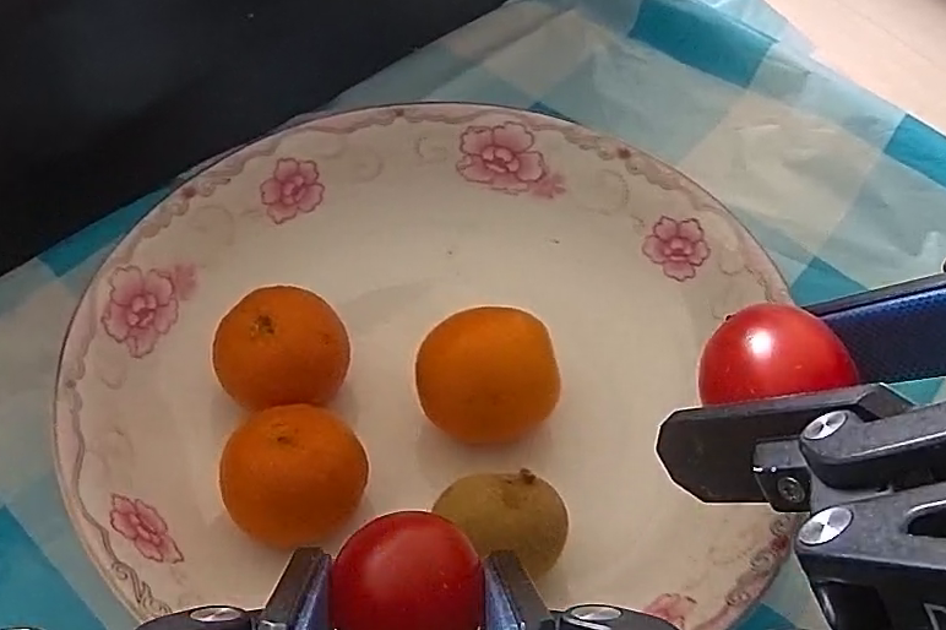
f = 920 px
Were both items moved onto the same ray from the camera without changing their distances, which would be the occluder, the red tomato at (407, 587) or the orange at (489, 378)?
A. the red tomato
B. the orange
Answer: A. the red tomato
Using a depth slice that isolates whichever of the orange at (489, 378) and the red tomato at (407, 587) is nearer, would the slice exclude the red tomato at (407, 587)?
A. yes
B. no
Answer: B. no
Trimming the picture strip by strip from its top, does the red tomato at (407, 587) survive longer than the orange at (489, 378)?
A. no
B. yes
Answer: B. yes
